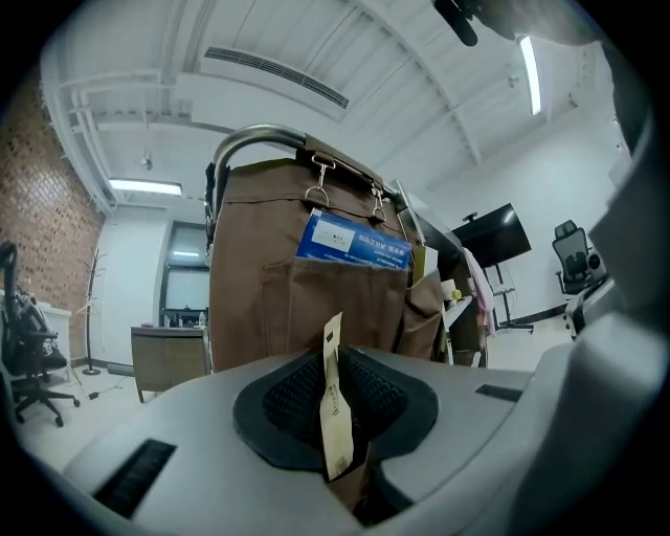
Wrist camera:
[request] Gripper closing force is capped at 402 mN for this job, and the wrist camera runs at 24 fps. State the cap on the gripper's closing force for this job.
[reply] The closing force is capped at 402 mN.
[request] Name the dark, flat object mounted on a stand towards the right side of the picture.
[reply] It is a large flat screen, like a television or monitor.
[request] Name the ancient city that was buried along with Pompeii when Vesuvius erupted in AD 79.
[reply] Herculaneum
[request] For this photo, is point column 295, row 327 or the blue packet @ column 354, row 242 closer to the camera?
[reply] point column 295, row 327
[request] Give an estimate of the distance between the blue packet @ column 354, row 242 and point column 378, row 195. [centimetres] Number only.
[reply] 14.3
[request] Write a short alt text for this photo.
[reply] A fisheye view of an office, with a brown fabric bag hanging on a metal frame in front of a gripper.
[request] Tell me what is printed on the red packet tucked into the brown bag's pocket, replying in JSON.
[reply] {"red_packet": null, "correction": "The packet in the pocket is blue, not red; it has a white panel and white printed characters."}
[request] So how far is the thin tan paper packet @ column 333, row 334 from the point @ column 261, row 304 in centimetres? Number only.
[reply] 6.6
